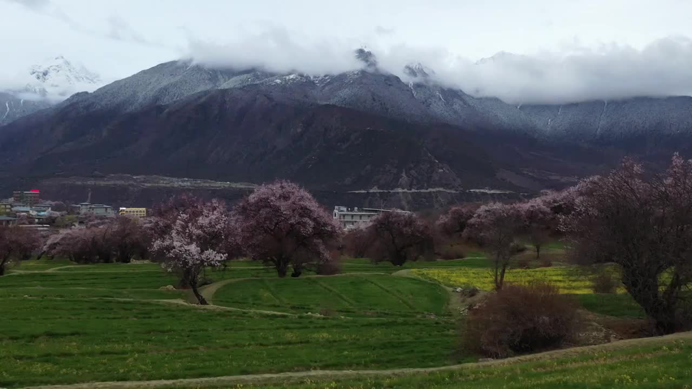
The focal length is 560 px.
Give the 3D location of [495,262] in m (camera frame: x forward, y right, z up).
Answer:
(49.50, 13.11, -6.00)

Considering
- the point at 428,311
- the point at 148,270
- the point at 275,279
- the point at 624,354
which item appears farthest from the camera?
the point at 148,270

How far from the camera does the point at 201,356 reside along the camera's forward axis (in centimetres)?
2397

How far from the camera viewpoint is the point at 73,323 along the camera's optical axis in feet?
98.2

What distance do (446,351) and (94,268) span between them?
2206 inches

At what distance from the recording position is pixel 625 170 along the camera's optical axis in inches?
1318

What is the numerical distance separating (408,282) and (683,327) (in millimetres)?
25660

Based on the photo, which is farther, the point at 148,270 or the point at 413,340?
the point at 148,270

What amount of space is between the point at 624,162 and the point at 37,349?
107 ft

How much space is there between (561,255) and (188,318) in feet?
182

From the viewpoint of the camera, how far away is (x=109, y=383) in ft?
64.1

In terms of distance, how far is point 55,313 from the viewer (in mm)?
32938

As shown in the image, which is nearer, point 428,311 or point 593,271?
point 593,271

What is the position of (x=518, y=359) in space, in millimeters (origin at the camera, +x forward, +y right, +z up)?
(22984, 7014, -6728)

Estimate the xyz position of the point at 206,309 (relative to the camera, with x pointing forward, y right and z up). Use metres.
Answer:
(36.75, -9.07, -7.48)

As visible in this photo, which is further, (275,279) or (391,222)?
(391,222)

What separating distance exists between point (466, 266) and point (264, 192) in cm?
2811

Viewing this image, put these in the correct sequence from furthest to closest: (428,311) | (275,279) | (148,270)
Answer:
(148,270)
(275,279)
(428,311)

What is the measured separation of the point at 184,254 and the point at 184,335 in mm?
14300

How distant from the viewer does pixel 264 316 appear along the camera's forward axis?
35.7 metres

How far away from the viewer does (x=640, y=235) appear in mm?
30391

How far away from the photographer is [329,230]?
5897 centimetres

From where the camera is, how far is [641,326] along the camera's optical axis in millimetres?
31766
